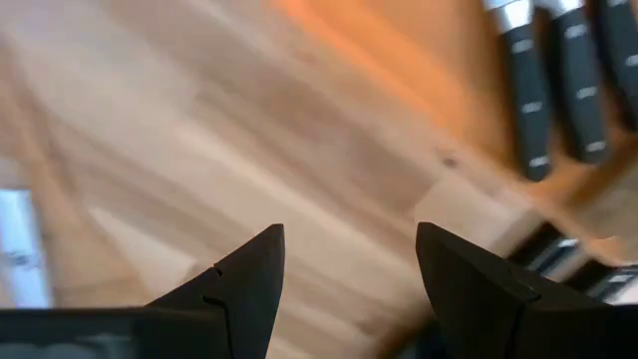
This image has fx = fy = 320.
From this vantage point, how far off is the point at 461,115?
212 mm.
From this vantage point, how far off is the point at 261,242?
89 mm.
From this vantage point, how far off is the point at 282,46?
199 mm.
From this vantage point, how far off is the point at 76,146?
224 mm.
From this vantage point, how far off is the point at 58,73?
206 mm.
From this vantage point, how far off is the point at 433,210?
240 mm.
